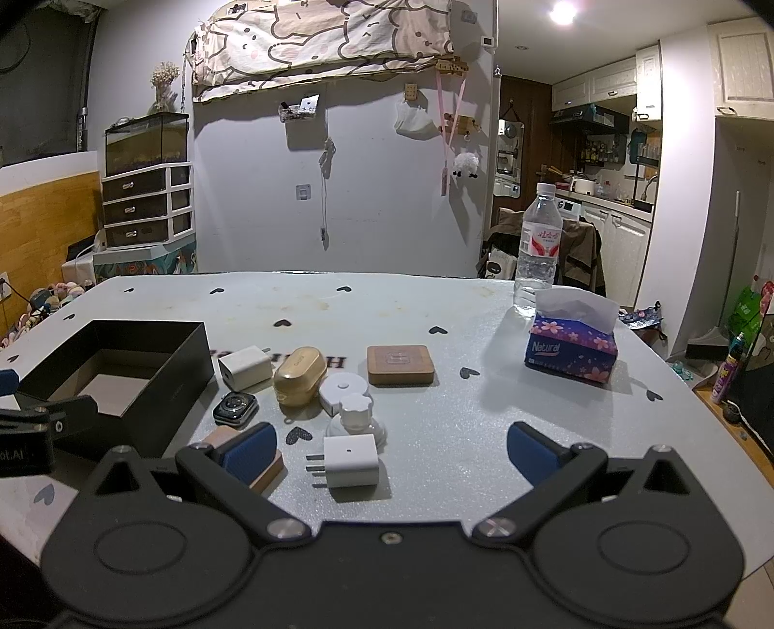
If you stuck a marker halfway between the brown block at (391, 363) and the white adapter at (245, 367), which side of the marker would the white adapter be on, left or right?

left

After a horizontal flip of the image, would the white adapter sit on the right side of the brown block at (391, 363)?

yes

